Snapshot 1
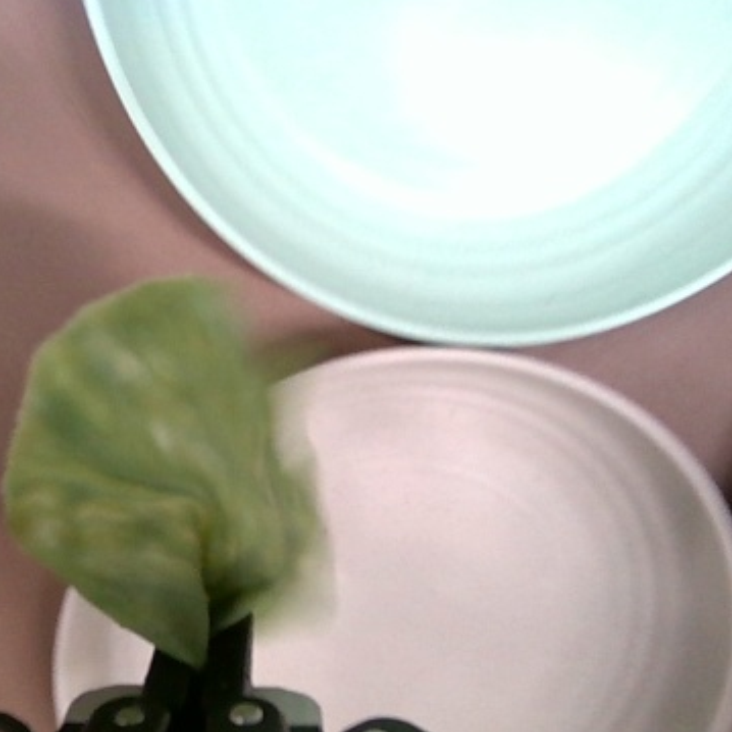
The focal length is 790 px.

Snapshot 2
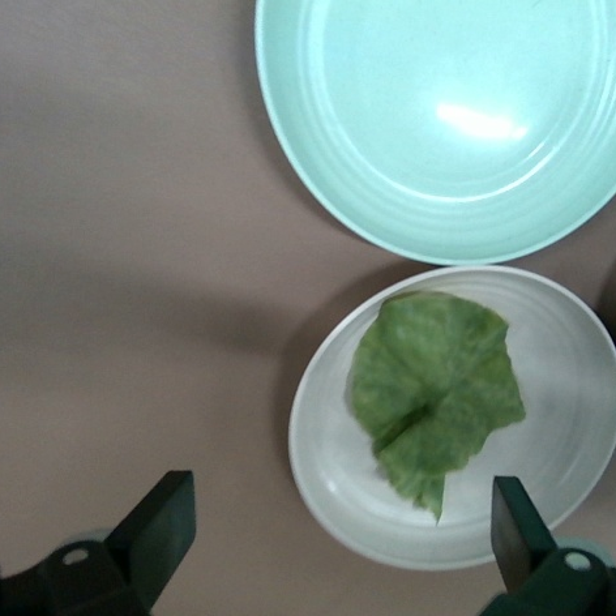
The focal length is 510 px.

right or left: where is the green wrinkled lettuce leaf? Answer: Right
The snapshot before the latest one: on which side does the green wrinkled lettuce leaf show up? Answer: Left
